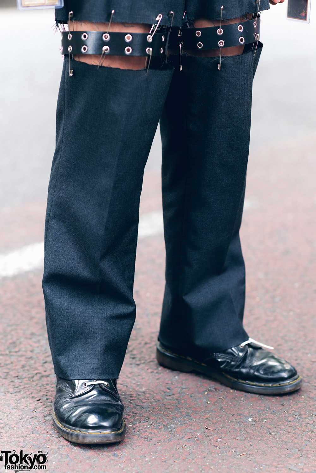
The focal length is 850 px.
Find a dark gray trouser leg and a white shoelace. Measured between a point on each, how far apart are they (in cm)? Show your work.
Dark gray trouser leg: at (97, 213), depth: about 129.5 cm
White shoelace: at (256, 343), depth: about 156.8 cm
Difference across the image: about 35.8 cm
Depth difference = 156.8 - 129.5 = 27.3 cm
Straight-line distance = sqrt(difference across the image^2 + depth difference^2) = sqrt(35.8^2 + 27.3^2) = 45.0 cm
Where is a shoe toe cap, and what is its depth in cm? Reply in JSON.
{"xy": [92, 417], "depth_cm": 129.0}
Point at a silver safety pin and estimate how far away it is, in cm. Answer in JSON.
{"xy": [69, 47], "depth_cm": 125.4}
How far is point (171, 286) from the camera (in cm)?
152.8
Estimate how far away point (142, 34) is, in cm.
123.7
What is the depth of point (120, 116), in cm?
125.2
